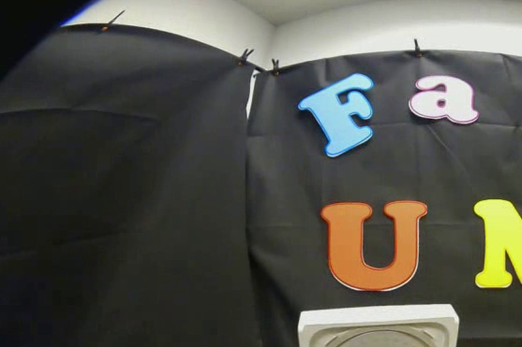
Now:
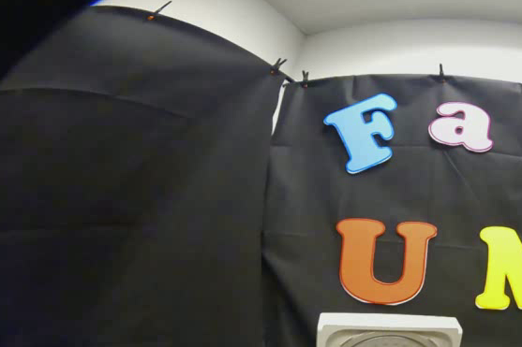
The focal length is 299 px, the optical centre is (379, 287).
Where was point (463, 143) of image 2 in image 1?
[447, 116]
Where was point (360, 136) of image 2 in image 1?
[337, 117]
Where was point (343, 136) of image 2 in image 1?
[320, 119]
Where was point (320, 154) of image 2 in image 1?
[298, 140]
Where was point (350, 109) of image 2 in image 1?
[324, 92]
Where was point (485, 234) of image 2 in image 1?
[480, 208]
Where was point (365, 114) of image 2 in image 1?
[341, 95]
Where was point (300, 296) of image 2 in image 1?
[291, 290]
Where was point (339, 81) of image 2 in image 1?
[311, 65]
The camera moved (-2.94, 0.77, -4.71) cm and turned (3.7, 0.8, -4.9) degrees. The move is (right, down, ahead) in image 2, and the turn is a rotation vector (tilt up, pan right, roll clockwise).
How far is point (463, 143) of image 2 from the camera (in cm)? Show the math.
Match in image 1: (447, 116)
Lens distortion: too large to triangulate
Estimated depth ≈ 85.7 cm
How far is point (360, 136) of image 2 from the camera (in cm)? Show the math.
Match in image 1: (337, 117)
Lens distortion: too large to triangulate
Estimated depth ≈ 89.7 cm
